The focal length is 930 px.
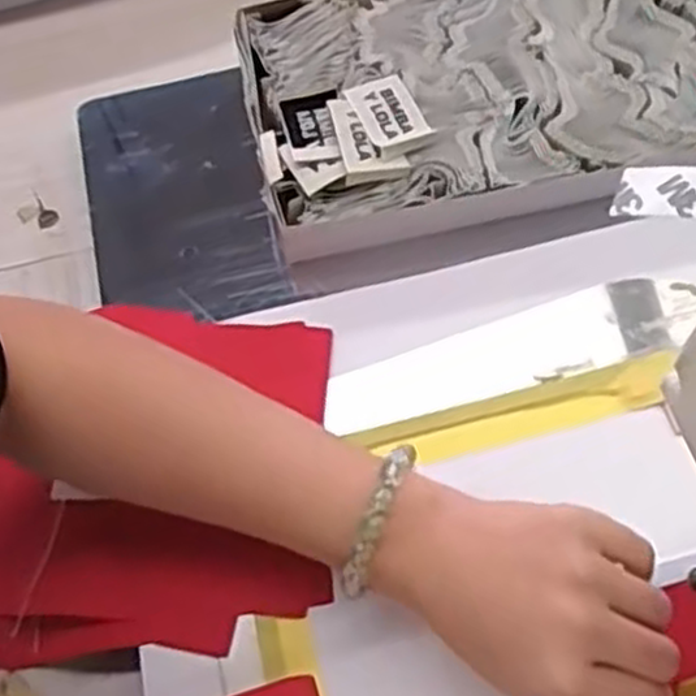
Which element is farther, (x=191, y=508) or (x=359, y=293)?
(x=359, y=293)

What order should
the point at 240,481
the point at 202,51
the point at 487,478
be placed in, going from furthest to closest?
1. the point at 202,51
2. the point at 487,478
3. the point at 240,481

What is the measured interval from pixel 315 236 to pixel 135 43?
21.9 centimetres

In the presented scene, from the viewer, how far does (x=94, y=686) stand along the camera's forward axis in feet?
1.450

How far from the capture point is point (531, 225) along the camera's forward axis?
0.506 metres

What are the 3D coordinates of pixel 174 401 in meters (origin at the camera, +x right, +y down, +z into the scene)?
(-0.072, 0.022, 0.394)

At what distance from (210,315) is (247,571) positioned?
0.134 meters

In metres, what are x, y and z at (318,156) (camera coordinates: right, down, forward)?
(-0.016, -0.099, 0.476)

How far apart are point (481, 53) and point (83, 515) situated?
323 millimetres

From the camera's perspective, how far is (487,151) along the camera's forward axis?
48.8 centimetres

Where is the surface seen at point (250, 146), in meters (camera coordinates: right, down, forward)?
(-0.057, -0.118, 0.534)

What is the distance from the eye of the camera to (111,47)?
0.589 m

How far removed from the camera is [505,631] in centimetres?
36.0

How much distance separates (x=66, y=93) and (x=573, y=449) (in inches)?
14.68

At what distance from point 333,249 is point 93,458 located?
0.554 feet

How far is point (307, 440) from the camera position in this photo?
40.2cm

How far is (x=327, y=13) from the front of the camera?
53.1 centimetres

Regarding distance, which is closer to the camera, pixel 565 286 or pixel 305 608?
pixel 305 608

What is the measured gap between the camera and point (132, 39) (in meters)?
0.595

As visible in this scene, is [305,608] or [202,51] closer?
[305,608]

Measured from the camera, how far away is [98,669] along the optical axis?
17.49 inches

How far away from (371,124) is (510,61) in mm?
92

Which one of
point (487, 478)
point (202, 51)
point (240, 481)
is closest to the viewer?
point (240, 481)
